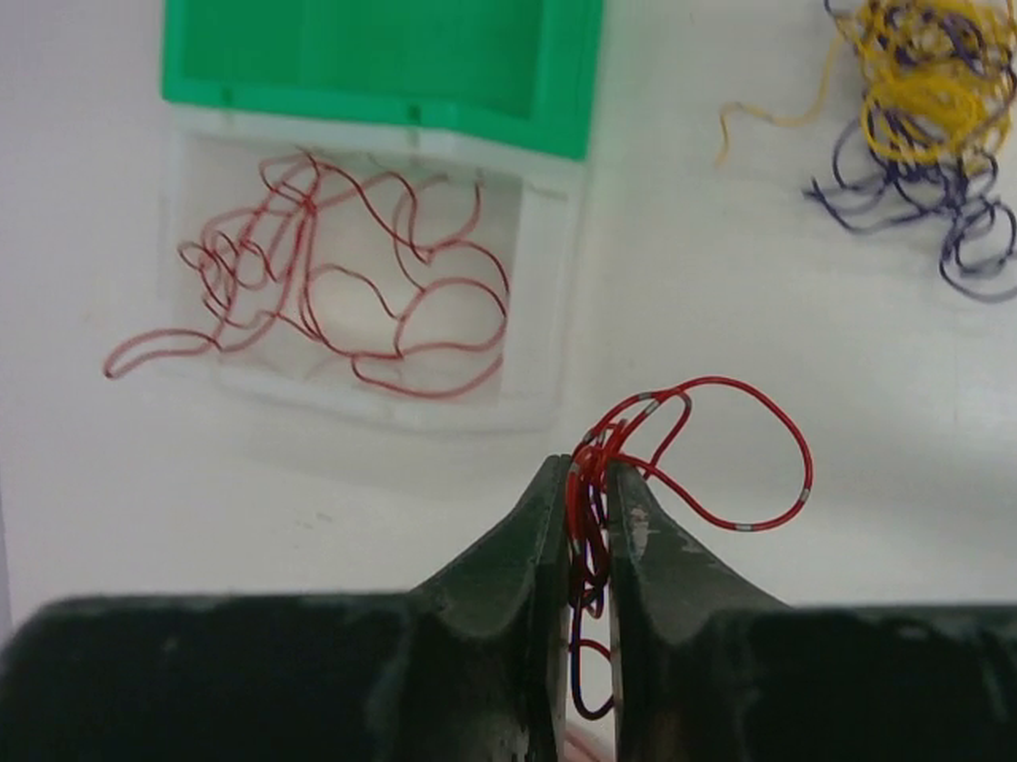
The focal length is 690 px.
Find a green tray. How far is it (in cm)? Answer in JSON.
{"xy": [477, 67], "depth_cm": 33.5}
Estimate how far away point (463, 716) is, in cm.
4.1
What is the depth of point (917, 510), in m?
0.312
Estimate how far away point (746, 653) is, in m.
0.032
